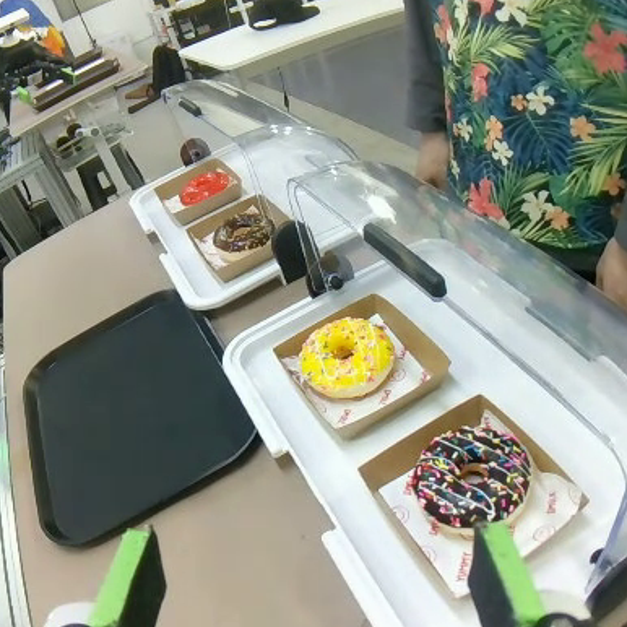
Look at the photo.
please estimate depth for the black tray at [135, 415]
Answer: Roughly 65.3 centimetres
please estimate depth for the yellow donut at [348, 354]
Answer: Roughly 58.5 centimetres
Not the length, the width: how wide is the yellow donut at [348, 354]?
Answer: Roughly 9.2 centimetres
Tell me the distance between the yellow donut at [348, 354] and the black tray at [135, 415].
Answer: Roughly 25.5 centimetres
